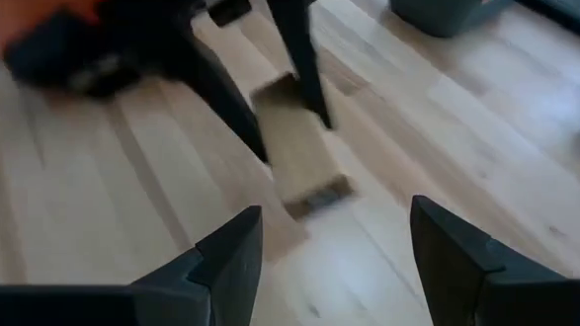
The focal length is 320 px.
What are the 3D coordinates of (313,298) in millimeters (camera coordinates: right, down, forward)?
(19, 106, 249)

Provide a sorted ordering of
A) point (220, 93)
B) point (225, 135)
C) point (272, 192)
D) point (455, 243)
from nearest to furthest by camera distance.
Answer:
point (455, 243), point (220, 93), point (272, 192), point (225, 135)

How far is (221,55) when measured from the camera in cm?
39.4

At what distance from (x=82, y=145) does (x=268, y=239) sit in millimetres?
207

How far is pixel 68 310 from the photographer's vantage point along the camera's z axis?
0.118 feet

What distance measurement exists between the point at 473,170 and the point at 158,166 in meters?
0.312

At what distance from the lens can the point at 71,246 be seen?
0.260 m

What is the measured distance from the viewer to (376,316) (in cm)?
24.4

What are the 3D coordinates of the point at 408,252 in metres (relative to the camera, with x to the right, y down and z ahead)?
(0.102, 0.077, 0.273)

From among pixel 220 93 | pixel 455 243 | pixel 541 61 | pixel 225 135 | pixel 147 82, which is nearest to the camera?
pixel 455 243

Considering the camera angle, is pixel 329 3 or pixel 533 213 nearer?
pixel 533 213

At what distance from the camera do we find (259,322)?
0.238 meters

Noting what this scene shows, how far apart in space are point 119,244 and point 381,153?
0.838 feet

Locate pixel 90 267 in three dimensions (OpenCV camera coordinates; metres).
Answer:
(-0.158, 0.083, 0.253)

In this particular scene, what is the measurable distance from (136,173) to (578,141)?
1.528 ft

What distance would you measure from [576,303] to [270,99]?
0.126m

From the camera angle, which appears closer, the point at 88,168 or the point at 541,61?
the point at 88,168

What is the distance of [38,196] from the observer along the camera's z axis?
0.283m

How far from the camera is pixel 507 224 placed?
0.954ft

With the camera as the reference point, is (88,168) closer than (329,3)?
Yes

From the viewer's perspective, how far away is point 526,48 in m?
0.432

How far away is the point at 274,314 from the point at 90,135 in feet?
0.814

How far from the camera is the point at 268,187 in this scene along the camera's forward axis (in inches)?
11.79
